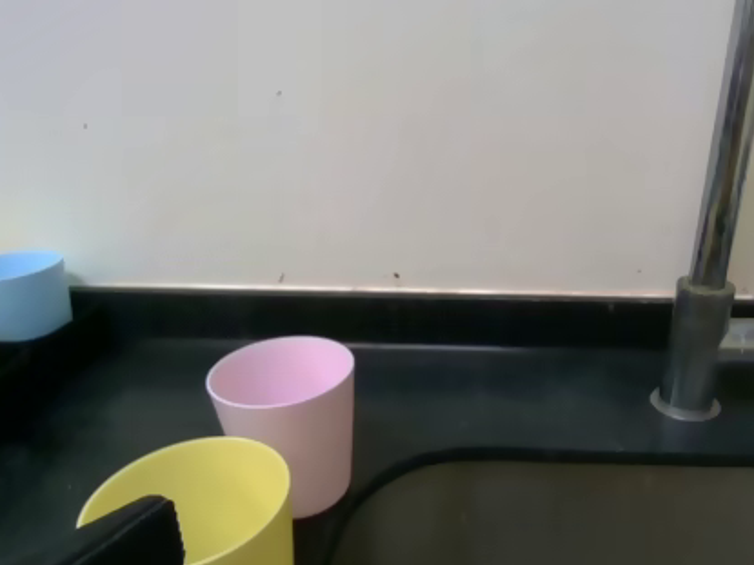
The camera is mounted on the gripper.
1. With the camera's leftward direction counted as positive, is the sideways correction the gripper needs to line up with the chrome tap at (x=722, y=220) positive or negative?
negative
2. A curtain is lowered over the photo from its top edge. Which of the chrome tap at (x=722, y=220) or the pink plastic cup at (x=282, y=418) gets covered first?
the chrome tap
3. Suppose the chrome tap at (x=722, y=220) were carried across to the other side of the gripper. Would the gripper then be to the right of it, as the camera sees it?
yes
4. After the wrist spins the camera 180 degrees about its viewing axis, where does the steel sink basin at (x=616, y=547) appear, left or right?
left
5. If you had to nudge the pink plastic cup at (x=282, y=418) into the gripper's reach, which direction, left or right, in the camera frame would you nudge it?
right
